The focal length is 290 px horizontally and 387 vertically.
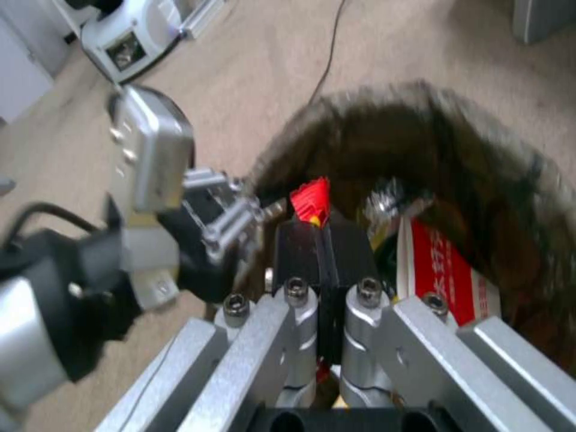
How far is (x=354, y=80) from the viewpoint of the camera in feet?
2.00

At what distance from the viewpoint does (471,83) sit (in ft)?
1.60

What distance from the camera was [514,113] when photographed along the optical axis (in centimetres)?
43.5

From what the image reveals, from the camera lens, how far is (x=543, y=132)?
0.41 metres
